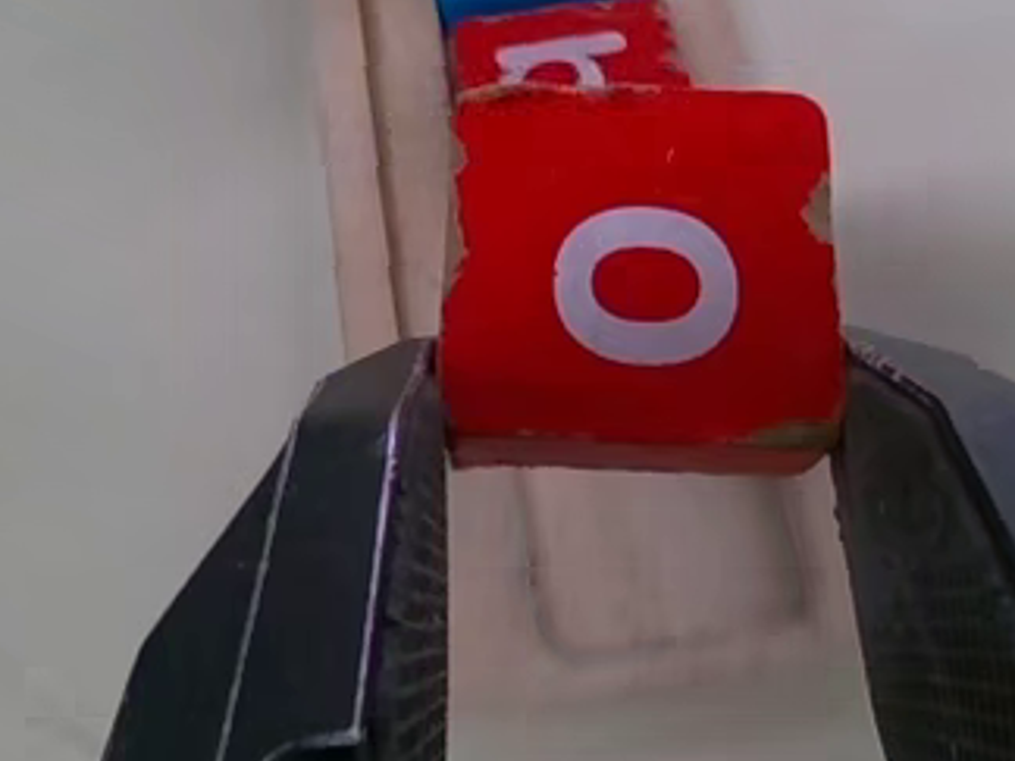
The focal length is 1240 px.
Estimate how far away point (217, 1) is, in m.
0.190
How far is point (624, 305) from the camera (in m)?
0.094
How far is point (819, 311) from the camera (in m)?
0.093
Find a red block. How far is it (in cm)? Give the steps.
Pixel: (640, 302)
Edges: (451, 274), (833, 284)
Apparent size = √((833 − 451)² + (284 − 274)²) = 382 px
Actual size ≈ 2.9 cm
Distance = focal length × actual size ÷ apparent size = 1240 × 2.9 ÷ 382 = 9.4 cm
